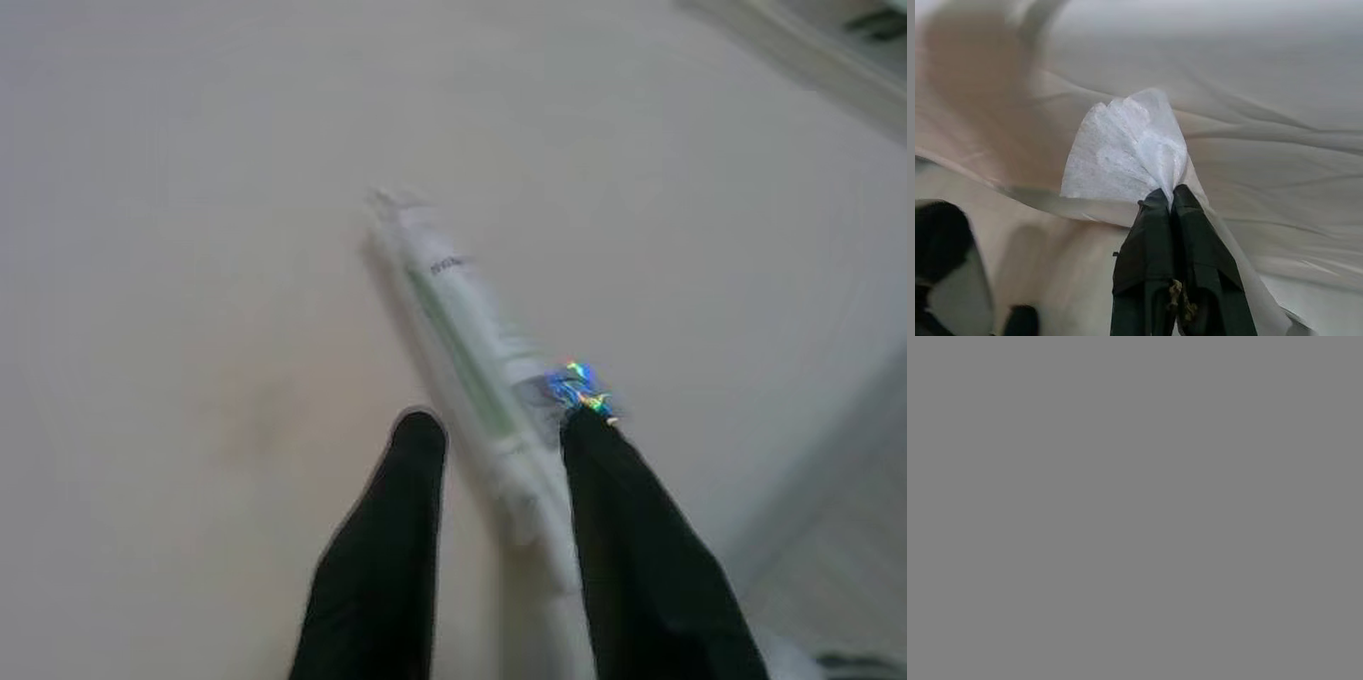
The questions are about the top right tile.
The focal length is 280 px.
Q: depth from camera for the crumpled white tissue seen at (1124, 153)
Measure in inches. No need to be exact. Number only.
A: 5
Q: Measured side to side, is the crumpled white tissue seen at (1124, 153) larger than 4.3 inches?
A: No
